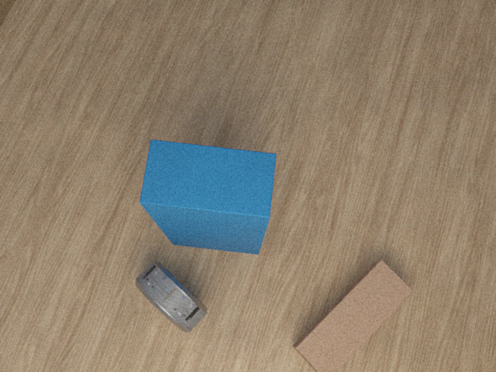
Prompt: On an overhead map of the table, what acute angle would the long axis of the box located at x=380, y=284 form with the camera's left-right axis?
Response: Approx. 44 degrees

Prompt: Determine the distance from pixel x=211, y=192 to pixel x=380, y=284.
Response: Approx. 10.4 in

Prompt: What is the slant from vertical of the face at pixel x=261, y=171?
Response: Approx. 90 degrees

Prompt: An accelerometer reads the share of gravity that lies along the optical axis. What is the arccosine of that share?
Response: Approx. 16 degrees

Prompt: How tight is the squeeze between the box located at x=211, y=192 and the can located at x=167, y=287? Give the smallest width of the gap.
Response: Approx. 1.1 in

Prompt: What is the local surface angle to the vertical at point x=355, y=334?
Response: Approx. 90 degrees

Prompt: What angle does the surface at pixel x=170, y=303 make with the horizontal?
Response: Approx. 13 degrees

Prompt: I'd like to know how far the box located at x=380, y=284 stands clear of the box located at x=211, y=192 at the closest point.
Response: Approx. 4.1 in

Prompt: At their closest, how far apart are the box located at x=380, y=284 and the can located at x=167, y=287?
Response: Approx. 4.1 in

